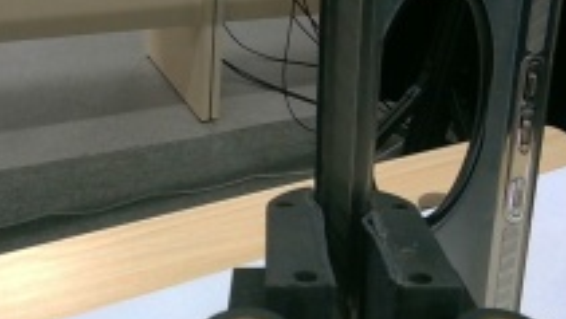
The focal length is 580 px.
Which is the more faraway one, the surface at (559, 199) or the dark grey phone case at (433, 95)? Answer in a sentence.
The more distant is the dark grey phone case at (433, 95).
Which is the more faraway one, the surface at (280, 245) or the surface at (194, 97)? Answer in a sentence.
The more distant is the surface at (194, 97).
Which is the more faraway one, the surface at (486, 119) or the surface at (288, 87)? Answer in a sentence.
The more distant is the surface at (288, 87).
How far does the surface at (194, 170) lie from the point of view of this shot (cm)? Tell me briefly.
168 centimeters from the camera.
